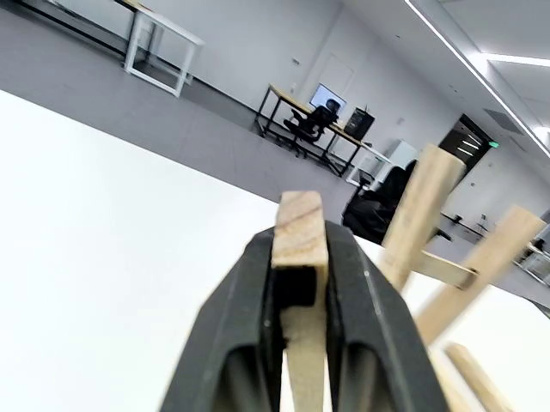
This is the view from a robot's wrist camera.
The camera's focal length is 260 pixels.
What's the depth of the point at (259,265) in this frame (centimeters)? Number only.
6.7
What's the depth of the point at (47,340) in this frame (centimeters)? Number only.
19.1
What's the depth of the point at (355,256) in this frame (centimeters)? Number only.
7.0
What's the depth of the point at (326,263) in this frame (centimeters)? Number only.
6.4
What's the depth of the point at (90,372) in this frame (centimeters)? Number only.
18.9
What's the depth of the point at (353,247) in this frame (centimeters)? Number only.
7.3
